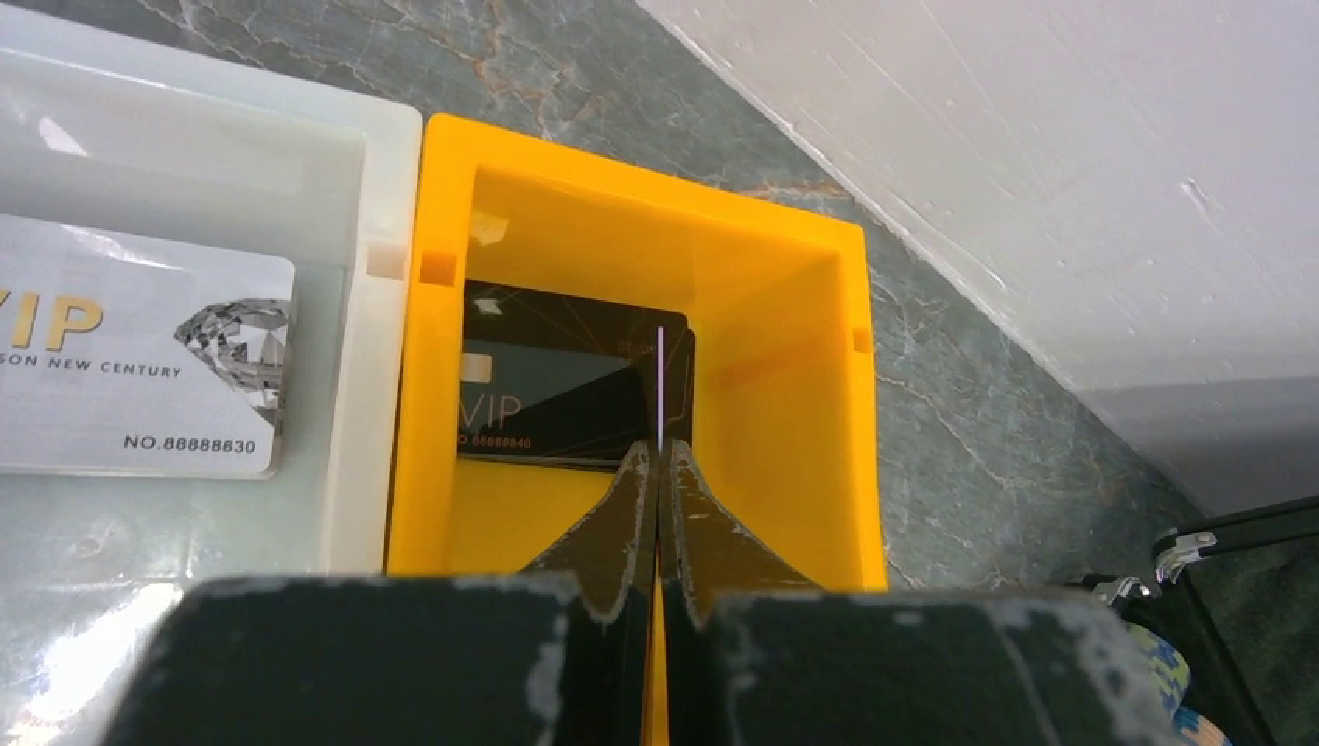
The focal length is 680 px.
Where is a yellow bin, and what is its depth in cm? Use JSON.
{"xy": [542, 218], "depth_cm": 16.2}
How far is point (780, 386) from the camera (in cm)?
20.1
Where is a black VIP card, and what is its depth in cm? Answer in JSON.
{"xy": [560, 397], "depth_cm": 21.4}
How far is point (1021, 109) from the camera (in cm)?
24.5
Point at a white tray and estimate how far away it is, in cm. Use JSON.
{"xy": [167, 143], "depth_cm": 13.5}
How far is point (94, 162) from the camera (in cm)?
14.1
